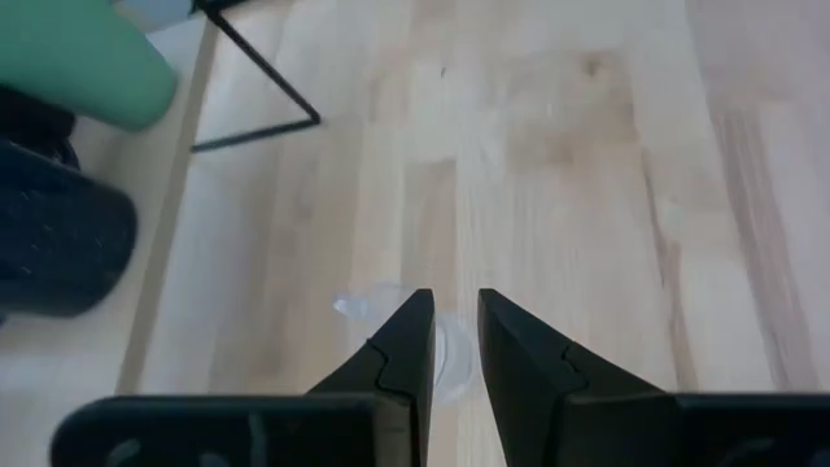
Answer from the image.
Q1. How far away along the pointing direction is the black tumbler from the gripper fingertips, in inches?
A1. 4.5 in

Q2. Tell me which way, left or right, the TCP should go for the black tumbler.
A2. left

